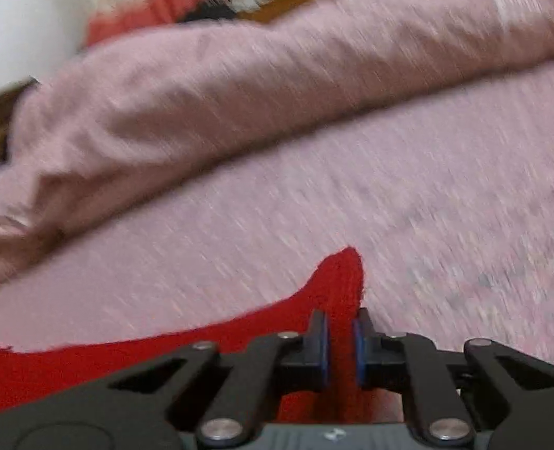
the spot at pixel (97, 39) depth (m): 2.22
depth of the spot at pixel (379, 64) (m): 0.46
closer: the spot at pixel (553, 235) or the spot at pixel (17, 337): spot at pixel (553, 235)
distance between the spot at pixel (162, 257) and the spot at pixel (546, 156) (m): 0.39
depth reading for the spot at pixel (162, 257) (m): 0.41
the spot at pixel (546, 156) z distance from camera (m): 0.26
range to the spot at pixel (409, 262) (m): 0.24
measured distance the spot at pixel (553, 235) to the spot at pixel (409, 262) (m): 0.10
